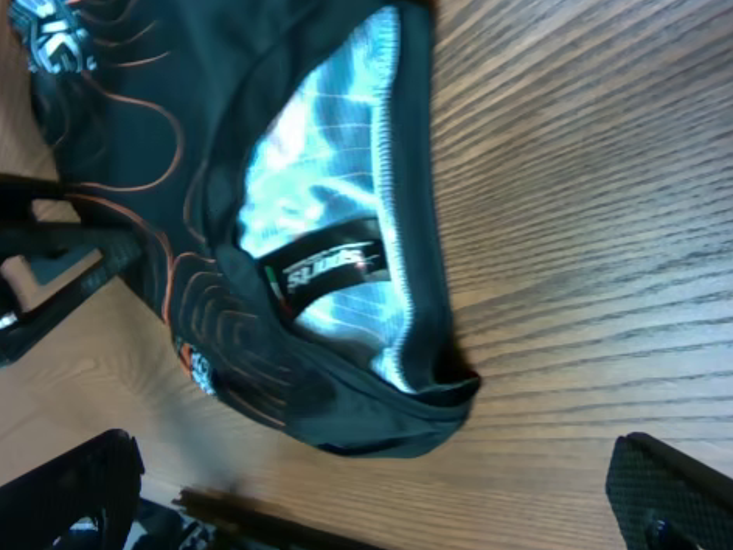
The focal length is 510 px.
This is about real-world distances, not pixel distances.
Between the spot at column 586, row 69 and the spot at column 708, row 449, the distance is 14 cm.
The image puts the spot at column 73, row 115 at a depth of 23 cm.
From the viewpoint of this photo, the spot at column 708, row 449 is 18 cm away.
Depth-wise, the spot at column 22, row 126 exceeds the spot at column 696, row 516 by 27 cm.
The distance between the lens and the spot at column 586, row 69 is 13 cm.
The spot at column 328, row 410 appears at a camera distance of 25 cm.
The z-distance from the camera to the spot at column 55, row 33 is 22 cm.
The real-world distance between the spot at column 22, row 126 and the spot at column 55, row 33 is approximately 16 cm.
